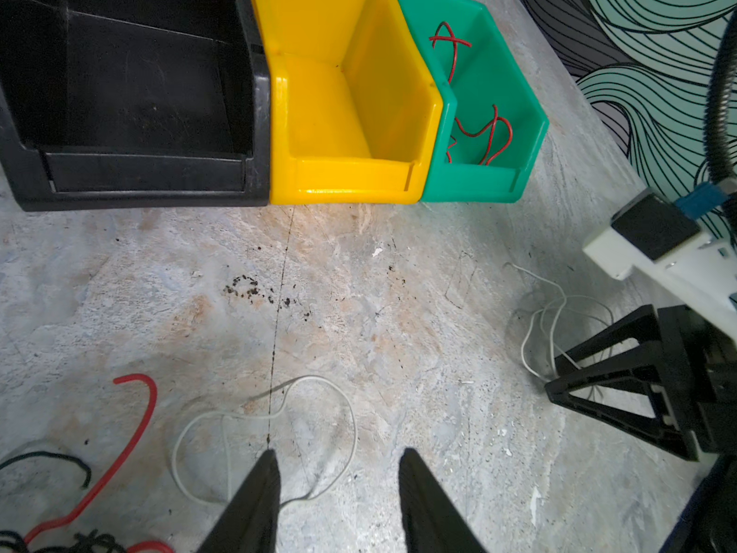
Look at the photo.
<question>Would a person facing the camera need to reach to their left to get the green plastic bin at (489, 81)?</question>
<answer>yes</answer>
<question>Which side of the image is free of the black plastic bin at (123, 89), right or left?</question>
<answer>right</answer>
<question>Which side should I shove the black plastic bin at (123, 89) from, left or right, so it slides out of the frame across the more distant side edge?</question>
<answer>left</answer>
